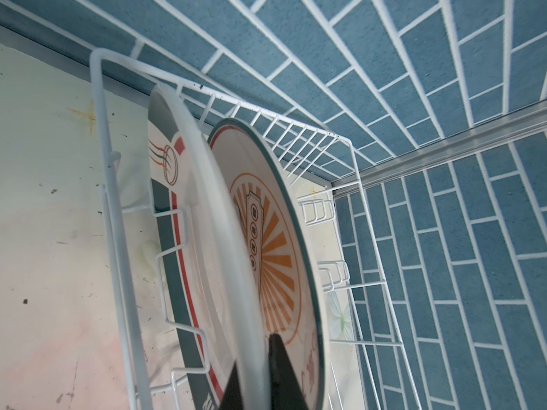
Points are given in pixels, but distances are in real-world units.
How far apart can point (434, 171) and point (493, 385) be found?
0.358m

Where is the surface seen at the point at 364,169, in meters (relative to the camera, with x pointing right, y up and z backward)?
(0.214, 0.078, -0.572)

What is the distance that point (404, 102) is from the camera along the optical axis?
0.355m

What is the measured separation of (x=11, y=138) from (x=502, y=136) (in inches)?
25.17

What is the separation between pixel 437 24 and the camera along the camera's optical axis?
24.4 cm

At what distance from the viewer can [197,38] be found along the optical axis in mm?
216

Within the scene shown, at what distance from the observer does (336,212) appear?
2.093 feet

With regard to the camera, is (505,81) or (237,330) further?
(505,81)

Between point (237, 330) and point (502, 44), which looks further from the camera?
point (502, 44)

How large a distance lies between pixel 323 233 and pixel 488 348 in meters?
0.317

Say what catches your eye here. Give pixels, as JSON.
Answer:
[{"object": "round plate", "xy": [198, 248]}]

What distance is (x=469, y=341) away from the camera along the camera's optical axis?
425 mm

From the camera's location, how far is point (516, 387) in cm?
38.1

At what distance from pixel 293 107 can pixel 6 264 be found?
328mm

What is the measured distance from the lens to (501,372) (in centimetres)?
39.4

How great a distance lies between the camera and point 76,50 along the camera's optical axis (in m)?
0.209

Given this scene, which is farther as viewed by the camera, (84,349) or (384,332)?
(384,332)

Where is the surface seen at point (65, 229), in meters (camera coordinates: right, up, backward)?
(-0.169, -0.018, -0.173)
